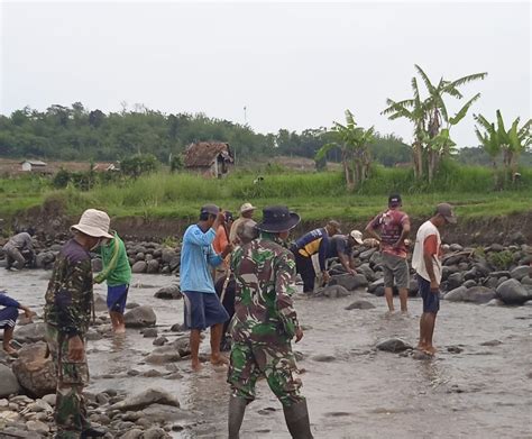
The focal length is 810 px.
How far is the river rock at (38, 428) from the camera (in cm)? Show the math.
Edges: (25, 422), (49, 430)
Physical size ≈ 20.0 cm
Apparent size = √((49 - 25)² + (430 - 422)²) = 25 px
Distance from the camera = focal length · physical size / apparent size = 810 · 20.0 / 25 = 648.0 cm
